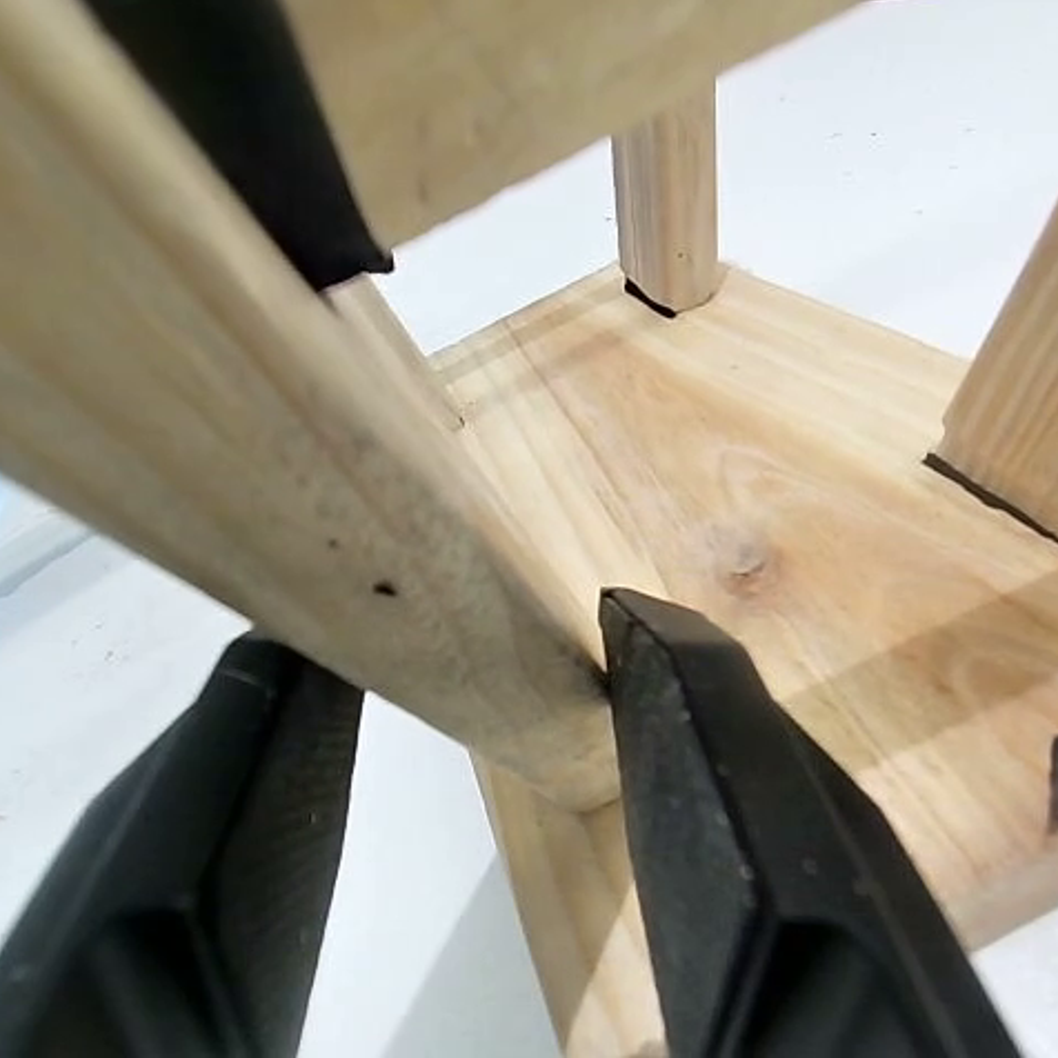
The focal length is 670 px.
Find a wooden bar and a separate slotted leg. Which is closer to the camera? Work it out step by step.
Wooden bar: pixel (18, 258), depth ≈ 4.3 cm
Separate slotted leg: pixel (665, 156), depth ≈ 21.1 cm
Depths: 4.3 < 21.1
Closer to the camera: wooden bar
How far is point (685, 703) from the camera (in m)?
0.065
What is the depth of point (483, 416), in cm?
24.8
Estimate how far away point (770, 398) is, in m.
0.188
